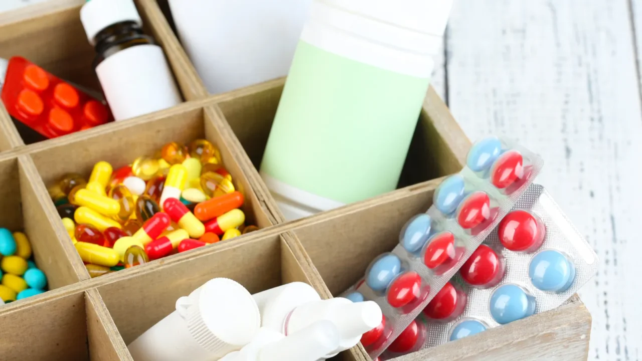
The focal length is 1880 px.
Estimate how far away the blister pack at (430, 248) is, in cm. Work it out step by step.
Endpoints: (532, 152), (362, 344)
Physical size ≈ 7.5 cm
Size in the image = √((532 - 362)² + (344 - 152)²) = 256 px
Distance from the camera = focal length · physical size / size in the image = 1880 · 7.5 / 256 = 55.1 cm
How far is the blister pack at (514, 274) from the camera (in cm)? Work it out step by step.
Endpoints: (541, 185), (394, 360)
Physical size ≈ 6.6 cm
Size in the image = √((541 - 394)² + (360 - 185)²) = 229 px
Distance from the camera = focal length · physical size / size in the image = 1880 · 6.6 / 229 = 54.2 cm
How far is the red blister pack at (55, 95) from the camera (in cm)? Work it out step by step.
Endpoints: (6, 68), (111, 121)
Physical size ≈ 3.8 cm
Size in the image = √((111 - 6)² + (121 - 68)²) = 118 px
Distance from the camera = focal length · physical size / size in the image = 1880 · 3.8 / 118 = 60.5 cm
